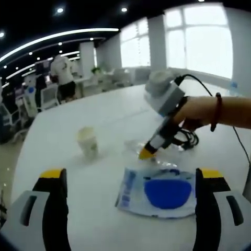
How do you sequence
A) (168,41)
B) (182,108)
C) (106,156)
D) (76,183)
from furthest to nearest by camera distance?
(168,41) > (106,156) > (76,183) > (182,108)

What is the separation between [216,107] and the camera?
0.12 metres

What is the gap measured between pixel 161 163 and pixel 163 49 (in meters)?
3.02

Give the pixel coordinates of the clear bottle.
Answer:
(160,157)

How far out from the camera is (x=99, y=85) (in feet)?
9.62

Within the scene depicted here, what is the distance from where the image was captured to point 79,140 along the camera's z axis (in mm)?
279

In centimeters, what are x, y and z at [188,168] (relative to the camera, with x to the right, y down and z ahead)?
(16.9, 12.0, 24.9)

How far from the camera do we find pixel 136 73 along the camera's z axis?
2258 millimetres

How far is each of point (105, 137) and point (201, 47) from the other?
2.53m

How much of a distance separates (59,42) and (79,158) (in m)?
5.40

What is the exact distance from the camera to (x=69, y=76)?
214.8cm

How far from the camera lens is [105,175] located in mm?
267

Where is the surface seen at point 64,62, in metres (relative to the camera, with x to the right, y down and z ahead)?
(-1.365, -1.374, 1.893)

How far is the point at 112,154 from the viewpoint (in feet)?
1.10

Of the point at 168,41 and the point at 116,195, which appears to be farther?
the point at 168,41

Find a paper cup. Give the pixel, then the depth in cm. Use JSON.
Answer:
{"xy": [87, 141], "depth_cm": 28.3}

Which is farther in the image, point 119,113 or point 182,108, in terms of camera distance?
point 119,113

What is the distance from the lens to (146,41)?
2641mm

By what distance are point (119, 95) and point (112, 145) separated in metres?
0.62

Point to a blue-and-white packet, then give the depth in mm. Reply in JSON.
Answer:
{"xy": [160, 191], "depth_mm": 203}
